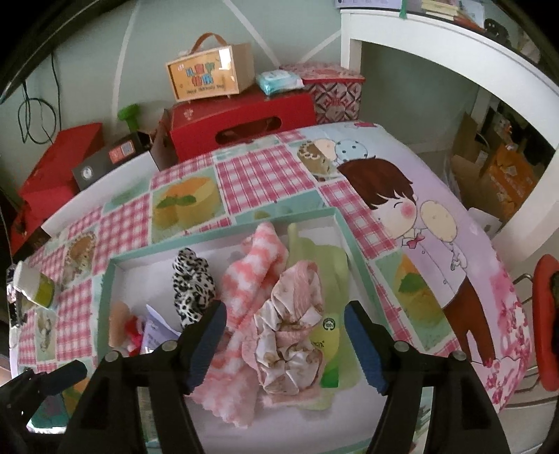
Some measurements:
Measured from the camera, the teal-rimmed box at pixel 105,300 is 184 mm away.
Comparing how far the pink checked cloth at pixel 252,272 and the pink floral scrunchie at pixel 293,328 are from the camera, the farther is the pink checked cloth.
The distance separating the pink checked cloth at pixel 252,272 and the pink floral scrunchie at pixel 293,328 is roughly 54 mm.
From the viewpoint of this photo, the leopard scrunchie at pixel 192,283 is 156 mm away.
From the look of it, point 146,85 is 396 mm from the camera.
The distance from the camera to point 419,101 is 725 mm.
Of the small cardboard case at pixel 210,75 and point 467,260, the shallower in depth is point 467,260.
The depth of point 284,224 is 224 mm.
